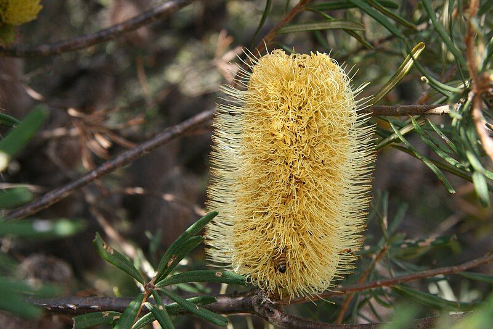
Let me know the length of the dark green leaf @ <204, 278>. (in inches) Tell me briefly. Probably 1.2 inches.
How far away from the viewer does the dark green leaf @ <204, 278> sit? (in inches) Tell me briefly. Maybe 9.5 inches.
